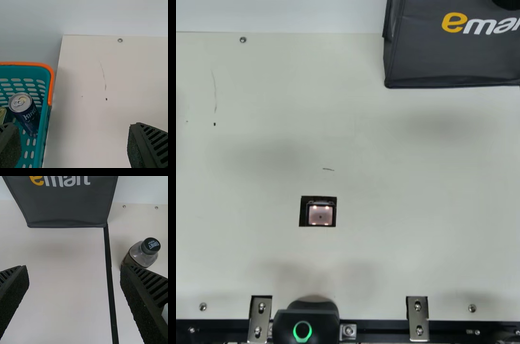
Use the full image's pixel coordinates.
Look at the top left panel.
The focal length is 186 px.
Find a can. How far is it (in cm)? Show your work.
Pixel: (25, 111)
Edges: (17, 120), (36, 109)
Size in pixels = sqrt((36 - 17)^2 + (120 - 109)^2) = 22 px
Physical size ≈ 5.1 cm
Depth = focal length * physical size / size in pixels = 186 * 5.1 / 22 = 43.1 cm
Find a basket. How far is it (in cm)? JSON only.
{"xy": [43, 137], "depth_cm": 34.2}
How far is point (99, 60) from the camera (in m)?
0.503
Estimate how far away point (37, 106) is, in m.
0.561
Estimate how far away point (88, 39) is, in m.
0.544
